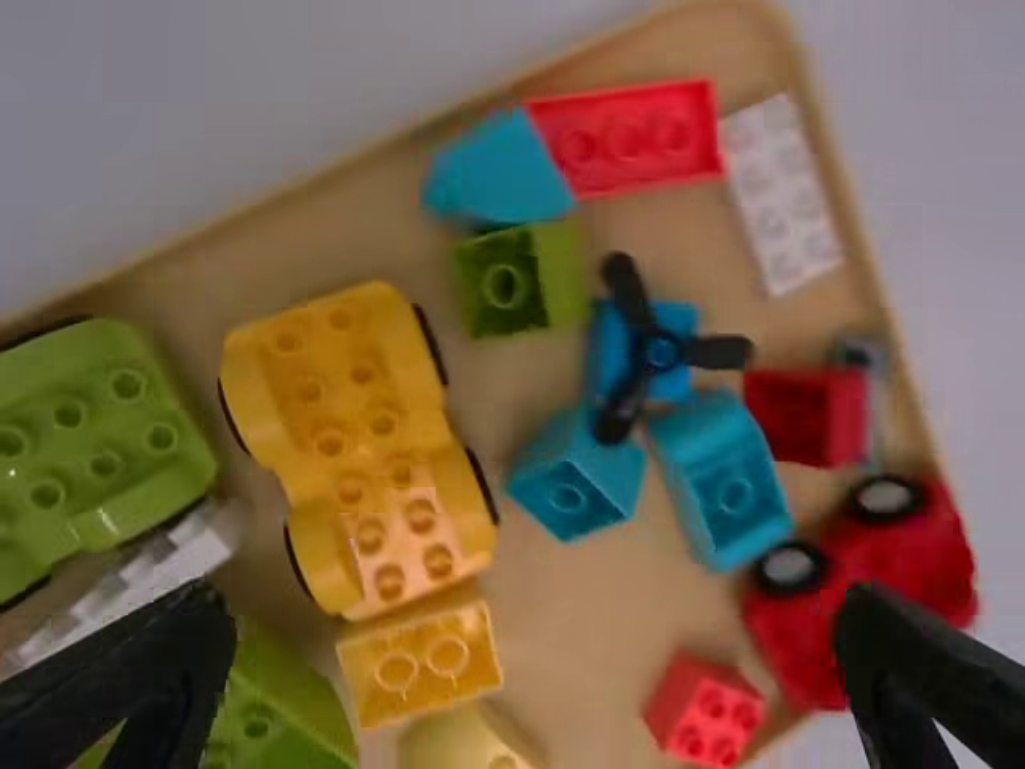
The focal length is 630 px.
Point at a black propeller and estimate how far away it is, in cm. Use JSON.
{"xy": [639, 358], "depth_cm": 20.1}
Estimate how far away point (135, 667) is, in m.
0.073
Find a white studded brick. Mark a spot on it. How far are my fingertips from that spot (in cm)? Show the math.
Where the fingertips would meet: at (529, 617), depth ≈ 9.5 cm
White studded brick: at (783, 193), depth ≈ 22.4 cm
Forward = object depth − fingertip depth = 22.4 − 9.5 = 12.9 cm
Right of the fingertips ≈ 9.2 cm
Down from the fingertips ≈ -10.5 cm
Distance = √(forward² + right² + down²) = √(12.9² + 9.2² + (-10.5)²) = 19.0 cm
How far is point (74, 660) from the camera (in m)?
0.067
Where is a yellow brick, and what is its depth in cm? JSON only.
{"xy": [420, 670], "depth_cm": 19.9}
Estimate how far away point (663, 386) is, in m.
0.207
